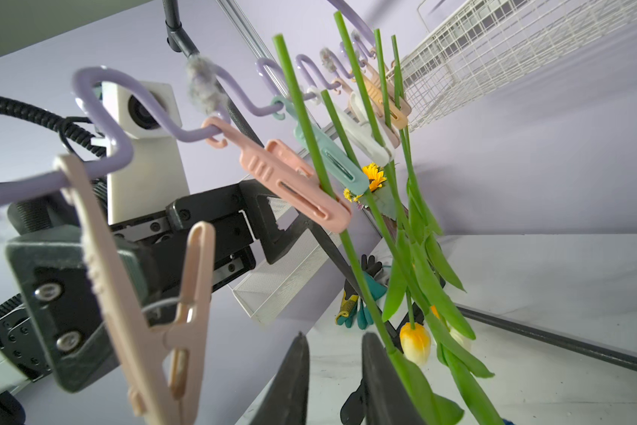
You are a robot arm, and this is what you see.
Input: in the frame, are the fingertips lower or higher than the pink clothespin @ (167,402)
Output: higher
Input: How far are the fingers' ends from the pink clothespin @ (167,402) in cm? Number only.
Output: 5.3
